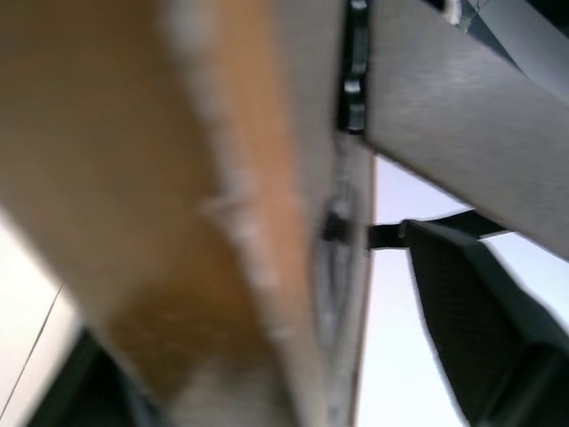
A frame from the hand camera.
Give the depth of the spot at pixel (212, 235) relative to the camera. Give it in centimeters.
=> The camera is 5.0 centimeters from the spot at pixel (212, 235).
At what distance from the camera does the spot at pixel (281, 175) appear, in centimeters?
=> Roughly 6.2 centimeters.
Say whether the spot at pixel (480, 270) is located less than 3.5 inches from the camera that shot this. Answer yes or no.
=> yes
